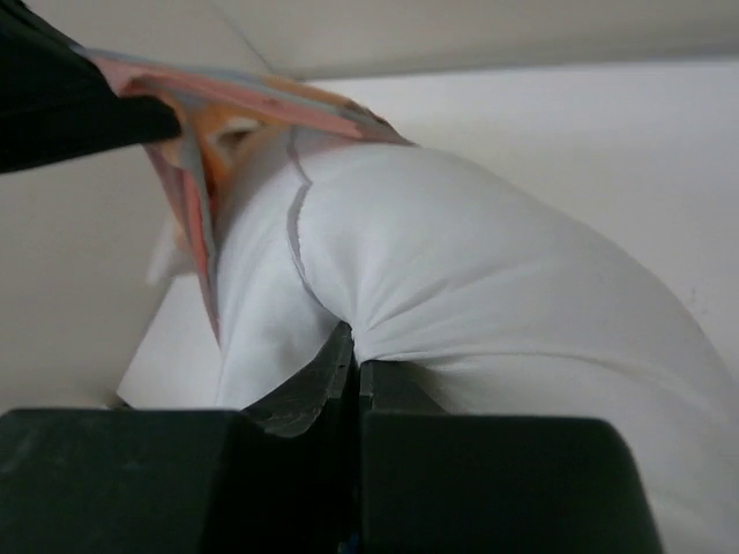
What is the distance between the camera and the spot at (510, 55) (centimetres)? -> about 64.7 cm
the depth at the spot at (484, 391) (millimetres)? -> about 115 mm
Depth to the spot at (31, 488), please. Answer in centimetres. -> about 3.1 cm
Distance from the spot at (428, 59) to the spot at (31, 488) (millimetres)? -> about 786 mm
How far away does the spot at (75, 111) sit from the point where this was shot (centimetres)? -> about 19.4 cm
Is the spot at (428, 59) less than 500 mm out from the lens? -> no
